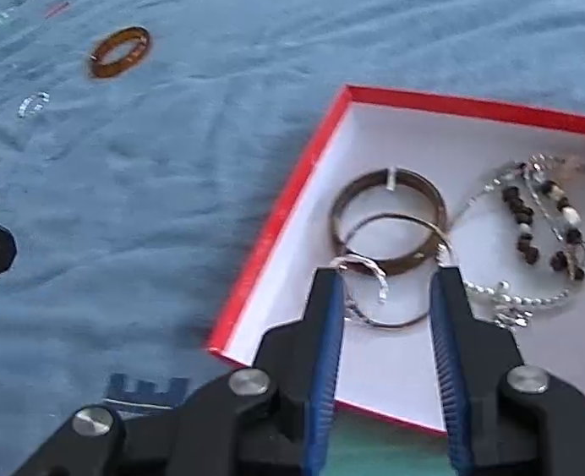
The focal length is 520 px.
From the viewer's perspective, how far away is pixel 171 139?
41.5cm

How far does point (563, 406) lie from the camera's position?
0.069 m

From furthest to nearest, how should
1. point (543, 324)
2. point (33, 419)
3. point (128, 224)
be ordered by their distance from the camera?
1. point (128, 224)
2. point (33, 419)
3. point (543, 324)

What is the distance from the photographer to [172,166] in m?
0.396

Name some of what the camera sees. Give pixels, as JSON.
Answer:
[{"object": "brown bangle", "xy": [390, 225]}]

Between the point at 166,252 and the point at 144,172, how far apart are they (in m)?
0.085

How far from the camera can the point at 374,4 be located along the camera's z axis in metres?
0.463

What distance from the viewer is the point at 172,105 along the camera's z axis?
44.2cm

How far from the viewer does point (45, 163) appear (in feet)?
1.494

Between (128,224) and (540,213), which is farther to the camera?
(128,224)

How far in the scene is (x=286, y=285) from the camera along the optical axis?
0.322 meters

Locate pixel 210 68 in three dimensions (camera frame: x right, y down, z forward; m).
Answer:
(-0.079, -0.153, 0.460)

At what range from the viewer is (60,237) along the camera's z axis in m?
0.395

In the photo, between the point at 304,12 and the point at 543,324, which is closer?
the point at 543,324

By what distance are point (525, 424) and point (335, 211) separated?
26.7 centimetres

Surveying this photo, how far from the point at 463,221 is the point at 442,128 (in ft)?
0.232

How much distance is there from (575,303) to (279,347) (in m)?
0.226

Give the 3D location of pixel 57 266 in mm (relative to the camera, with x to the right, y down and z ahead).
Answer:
(-185, 29, 378)
